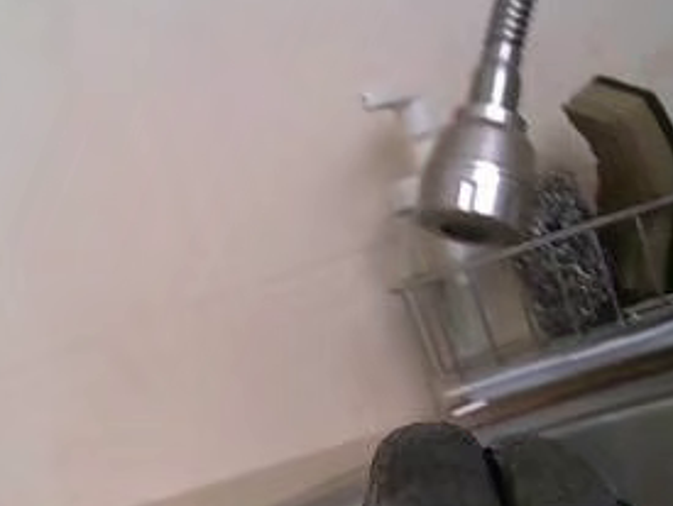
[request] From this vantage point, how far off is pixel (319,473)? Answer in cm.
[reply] 56.9 cm
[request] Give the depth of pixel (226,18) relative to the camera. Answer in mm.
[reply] 623 mm
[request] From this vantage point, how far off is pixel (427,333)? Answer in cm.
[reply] 58.9 cm
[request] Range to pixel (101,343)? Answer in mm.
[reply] 666 mm
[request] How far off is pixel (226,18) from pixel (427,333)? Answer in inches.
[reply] 8.8 in
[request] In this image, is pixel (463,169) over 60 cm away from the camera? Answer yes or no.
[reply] No
